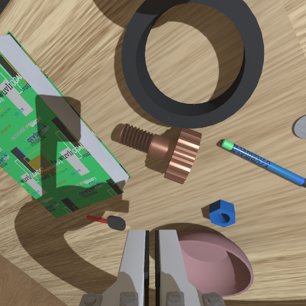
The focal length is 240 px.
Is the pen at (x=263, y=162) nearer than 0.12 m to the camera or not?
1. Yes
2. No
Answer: 2.
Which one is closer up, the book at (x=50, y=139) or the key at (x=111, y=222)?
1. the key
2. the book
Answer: 2.
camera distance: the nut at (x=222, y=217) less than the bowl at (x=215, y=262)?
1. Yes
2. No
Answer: 1.
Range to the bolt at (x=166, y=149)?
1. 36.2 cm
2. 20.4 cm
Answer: 2.
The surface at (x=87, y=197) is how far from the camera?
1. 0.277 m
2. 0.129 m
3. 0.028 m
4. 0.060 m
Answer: 1.
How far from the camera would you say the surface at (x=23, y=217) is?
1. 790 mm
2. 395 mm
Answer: 2.
